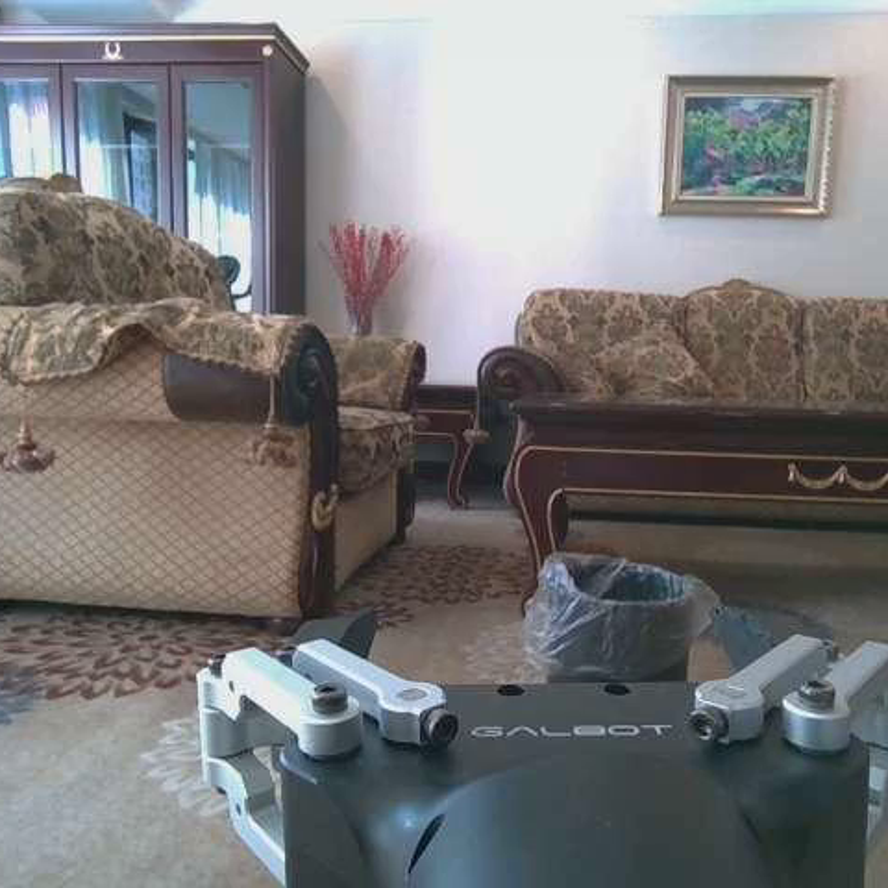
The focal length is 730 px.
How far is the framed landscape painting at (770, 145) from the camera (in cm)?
344.1
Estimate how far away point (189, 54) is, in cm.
322.1
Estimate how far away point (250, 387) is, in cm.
132.7
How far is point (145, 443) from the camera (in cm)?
150.9
